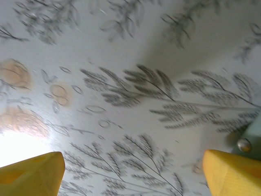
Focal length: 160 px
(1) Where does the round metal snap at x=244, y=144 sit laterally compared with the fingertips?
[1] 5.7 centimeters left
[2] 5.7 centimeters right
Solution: [2] 5.7 centimeters right
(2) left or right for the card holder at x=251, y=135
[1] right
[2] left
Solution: [1] right
